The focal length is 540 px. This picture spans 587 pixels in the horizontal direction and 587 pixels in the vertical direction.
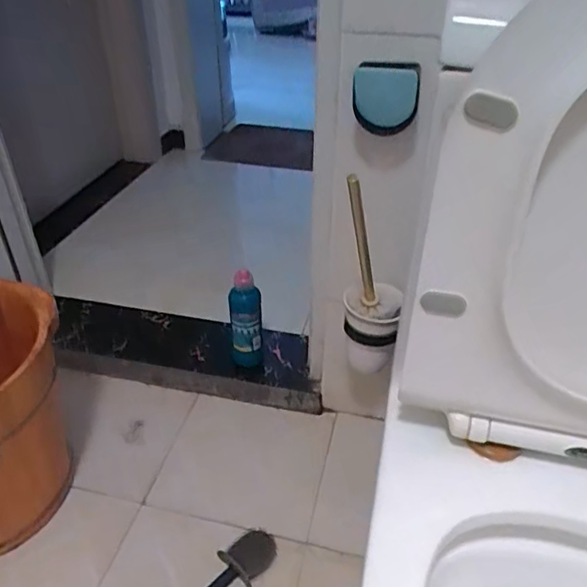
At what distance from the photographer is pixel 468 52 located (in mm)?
497

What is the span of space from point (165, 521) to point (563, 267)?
0.755 meters

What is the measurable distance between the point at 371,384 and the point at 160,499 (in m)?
0.450

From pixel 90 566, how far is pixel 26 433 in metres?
0.231

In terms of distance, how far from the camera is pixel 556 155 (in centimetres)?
42.9

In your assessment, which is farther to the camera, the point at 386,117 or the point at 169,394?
the point at 169,394

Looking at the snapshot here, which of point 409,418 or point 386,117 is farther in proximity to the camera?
point 386,117

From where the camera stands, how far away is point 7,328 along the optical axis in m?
0.898

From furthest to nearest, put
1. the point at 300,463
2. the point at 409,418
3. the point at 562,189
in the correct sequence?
the point at 300,463, the point at 409,418, the point at 562,189

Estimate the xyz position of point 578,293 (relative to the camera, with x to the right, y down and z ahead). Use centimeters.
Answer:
(25.1, 0.0, 47.8)

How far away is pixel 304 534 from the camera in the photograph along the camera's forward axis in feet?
2.978

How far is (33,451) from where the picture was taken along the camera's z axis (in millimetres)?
861

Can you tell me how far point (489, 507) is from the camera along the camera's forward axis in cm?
51.9

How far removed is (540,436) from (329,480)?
0.525m

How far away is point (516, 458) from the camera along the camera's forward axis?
0.555 m

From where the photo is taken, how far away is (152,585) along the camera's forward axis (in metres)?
0.834

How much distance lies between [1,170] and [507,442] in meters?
1.010

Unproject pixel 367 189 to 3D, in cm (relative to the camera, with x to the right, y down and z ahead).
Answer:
(12.3, -17.2, 90.2)

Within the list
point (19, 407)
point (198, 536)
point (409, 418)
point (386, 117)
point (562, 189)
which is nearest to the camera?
point (562, 189)

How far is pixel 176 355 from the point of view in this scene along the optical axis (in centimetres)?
121.5

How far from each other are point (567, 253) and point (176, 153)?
1.735m

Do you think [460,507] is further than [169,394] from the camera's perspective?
No

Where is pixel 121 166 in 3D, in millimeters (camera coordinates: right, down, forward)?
(-524, -387, 1653)
